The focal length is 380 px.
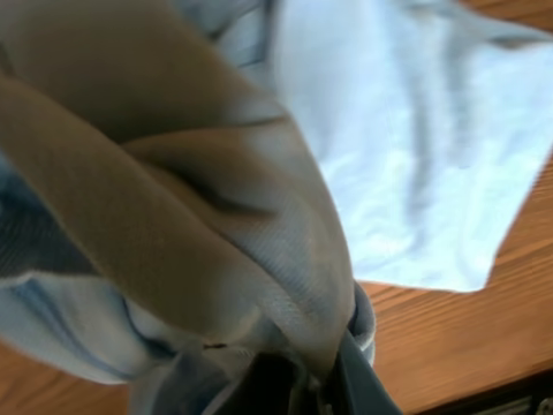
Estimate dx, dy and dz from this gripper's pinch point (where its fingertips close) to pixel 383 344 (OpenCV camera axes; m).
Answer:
(0.084, 0.084, 0.219)

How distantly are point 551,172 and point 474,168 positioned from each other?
0.339 feet

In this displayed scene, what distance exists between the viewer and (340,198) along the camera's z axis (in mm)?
201

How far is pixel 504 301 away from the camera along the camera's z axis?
313 millimetres

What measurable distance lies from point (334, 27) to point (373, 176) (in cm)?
7.6

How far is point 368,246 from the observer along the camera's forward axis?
0.224m

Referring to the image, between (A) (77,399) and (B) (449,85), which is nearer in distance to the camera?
(B) (449,85)

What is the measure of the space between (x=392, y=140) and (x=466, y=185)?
0.177 feet

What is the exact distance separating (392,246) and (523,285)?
174 millimetres

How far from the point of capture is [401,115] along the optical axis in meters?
0.178

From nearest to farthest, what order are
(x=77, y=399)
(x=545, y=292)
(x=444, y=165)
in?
(x=444, y=165), (x=77, y=399), (x=545, y=292)

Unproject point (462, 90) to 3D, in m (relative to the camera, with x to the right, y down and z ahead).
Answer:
(0.091, -0.057, 0.174)

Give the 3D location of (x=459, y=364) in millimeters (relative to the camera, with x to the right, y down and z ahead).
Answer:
(181, 156, 353)

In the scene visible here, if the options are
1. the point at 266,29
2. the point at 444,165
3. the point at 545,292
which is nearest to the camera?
the point at 266,29

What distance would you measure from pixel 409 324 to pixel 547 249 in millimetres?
131

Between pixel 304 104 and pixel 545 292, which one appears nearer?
pixel 304 104

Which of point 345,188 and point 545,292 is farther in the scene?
point 545,292

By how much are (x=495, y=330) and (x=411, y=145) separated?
25.2cm

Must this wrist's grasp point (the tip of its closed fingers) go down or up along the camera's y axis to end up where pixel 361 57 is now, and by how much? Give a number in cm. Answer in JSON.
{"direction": "up", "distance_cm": 10.2}

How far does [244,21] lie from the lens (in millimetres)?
163

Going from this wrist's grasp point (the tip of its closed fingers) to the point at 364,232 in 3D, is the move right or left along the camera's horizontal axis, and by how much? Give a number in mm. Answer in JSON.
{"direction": "right", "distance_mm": 44}

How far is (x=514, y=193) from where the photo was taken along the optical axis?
0.685 ft

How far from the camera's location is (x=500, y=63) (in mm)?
170

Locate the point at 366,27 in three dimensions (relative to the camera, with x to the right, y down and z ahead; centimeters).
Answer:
(4.0, -7.9, 16.1)

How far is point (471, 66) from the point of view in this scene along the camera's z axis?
0.170 metres

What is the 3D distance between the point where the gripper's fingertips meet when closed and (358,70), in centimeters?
12.4

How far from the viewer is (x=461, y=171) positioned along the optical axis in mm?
193
